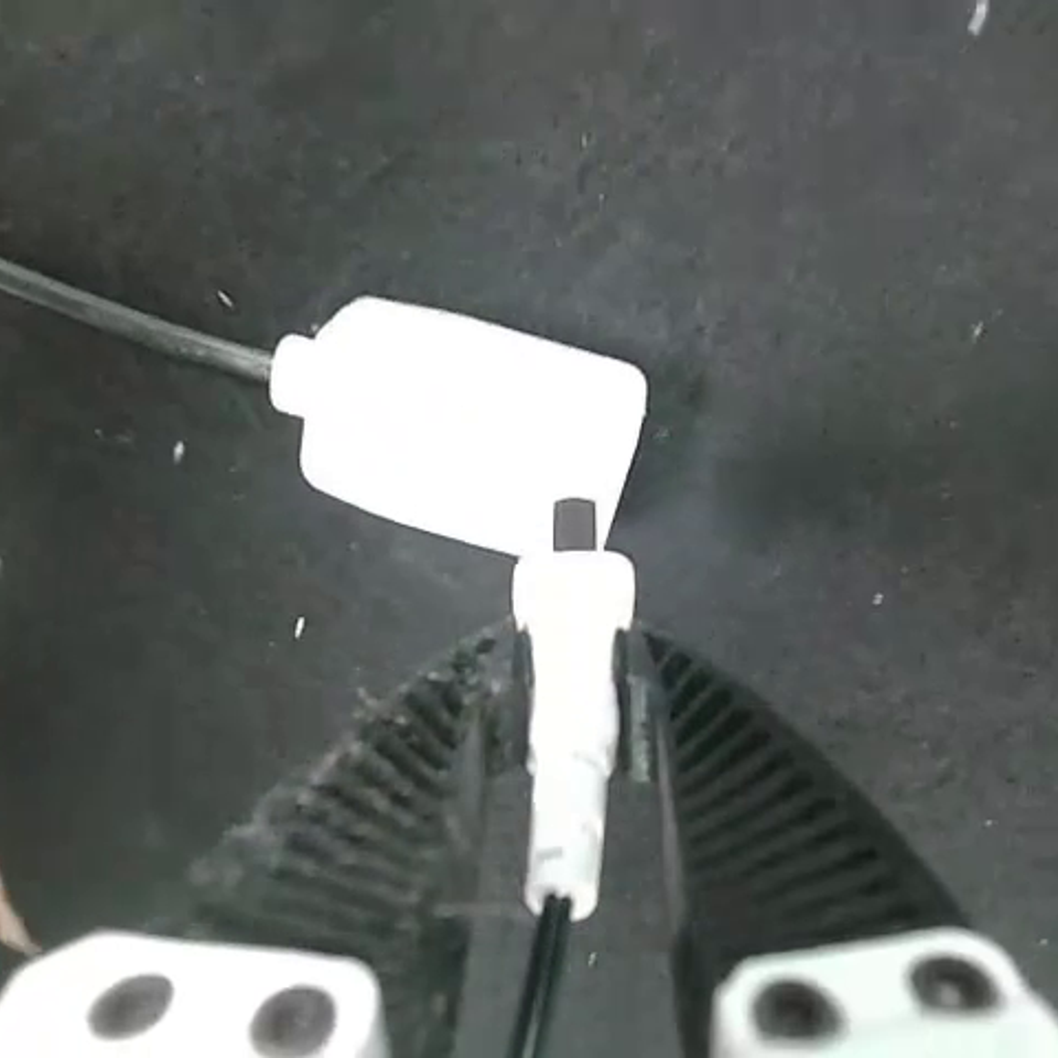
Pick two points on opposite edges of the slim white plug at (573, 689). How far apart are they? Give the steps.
True size ≈ 4.4 cm
Edges: (573, 552), (573, 915)
Size in the image = 915 - 552 = 363 px
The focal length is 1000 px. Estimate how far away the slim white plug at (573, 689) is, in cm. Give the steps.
Depth = focal length × true size / size in the image = 1000 × 4.4 / 363 = 12.1 cm
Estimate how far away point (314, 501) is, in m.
0.17
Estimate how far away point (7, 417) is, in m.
0.17
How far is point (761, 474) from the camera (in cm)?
16.8
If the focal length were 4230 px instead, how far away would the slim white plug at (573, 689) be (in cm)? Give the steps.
Depth = focal length × true size / size in the image = 4230 × 4.4 / 363 = 51.3 cm
